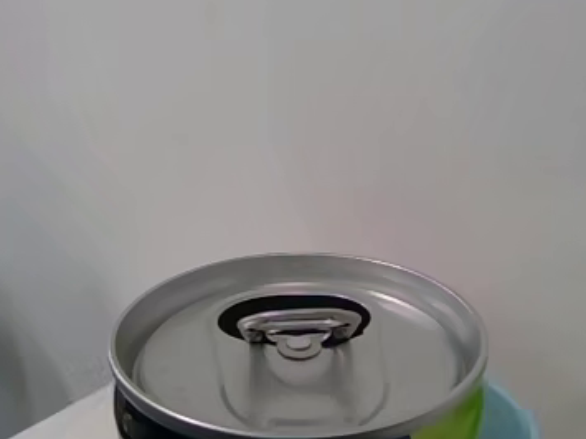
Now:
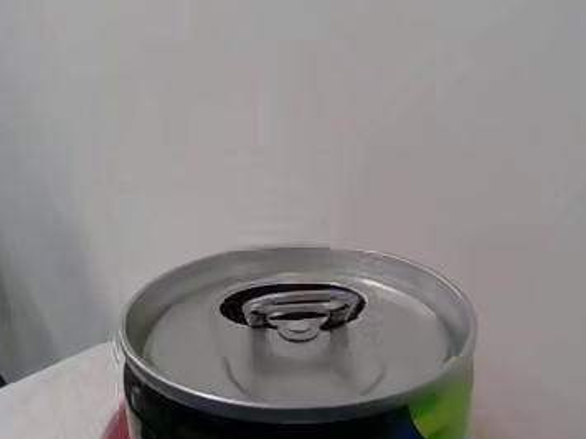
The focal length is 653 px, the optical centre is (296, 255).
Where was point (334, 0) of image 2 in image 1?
[310, 71]
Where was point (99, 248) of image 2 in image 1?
[127, 290]
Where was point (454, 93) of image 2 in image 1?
[389, 116]
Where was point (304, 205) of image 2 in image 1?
[301, 210]
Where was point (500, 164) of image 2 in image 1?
[422, 154]
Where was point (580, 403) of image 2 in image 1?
[491, 296]
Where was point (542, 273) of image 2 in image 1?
[455, 216]
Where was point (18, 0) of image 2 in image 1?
[55, 98]
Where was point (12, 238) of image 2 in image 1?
[33, 306]
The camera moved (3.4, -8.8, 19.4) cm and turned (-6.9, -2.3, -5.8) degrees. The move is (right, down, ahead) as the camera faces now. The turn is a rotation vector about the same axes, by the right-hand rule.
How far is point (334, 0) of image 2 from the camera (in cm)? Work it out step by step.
Same point in image 1: (310, 71)
Lens distortion: small
Corrected for the turn = (310, 71) rotated by (6.9, 2.3, 5.8) degrees = (361, -14)
Disparity in x = 361 - 334 = 27 px
Pixels from centre = 361 - 296 = 65 px
Depth = (focal length * move right - pixels from centre * move ahead) / disparity = (653 * 3.4 - 65 * 19.4) / 27 = (2220.2 - 1261) / 27 = 959.2 / 27 = 35.5 cm
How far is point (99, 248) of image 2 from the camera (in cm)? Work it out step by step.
Same point in image 1: (127, 290)
Lens distortion: small
Corrected for the turn = (127, 290) rotated by (6.9, 2.3, 5.8) degrees = (156, 196)
Disparity in x = 156 - 99 = 57 px
Pixels from centre = 156 - 296 = -140 px
Depth = (focal length * move right - pixels from centre * move ahead) / disparity = (653 * 3.4 - (-140) * 19.4) / 57 = (2220.2 - (-2716)) / 57 = 4936.2 / 57 = 86.6 cm
